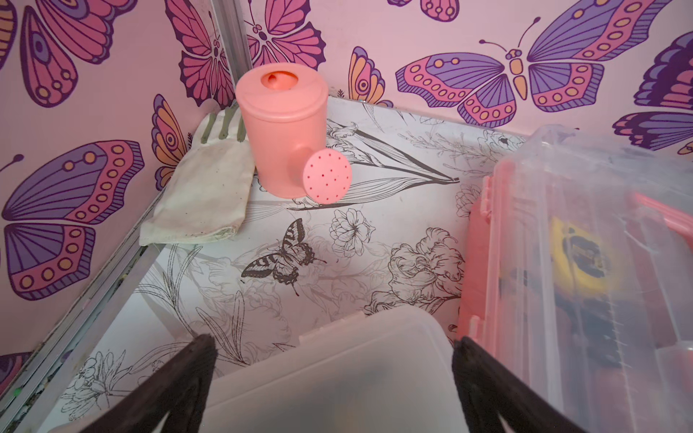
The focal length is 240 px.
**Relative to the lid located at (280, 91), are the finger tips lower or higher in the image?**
In the image, the finger tips appear lower than the lid located at (280, 91).

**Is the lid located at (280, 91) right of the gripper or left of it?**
From what I can see, left.

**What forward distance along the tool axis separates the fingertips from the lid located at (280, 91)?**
Roughly 202 mm.

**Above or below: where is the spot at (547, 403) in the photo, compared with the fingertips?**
In the photo, the spot at (547, 403) is below the fingertips.

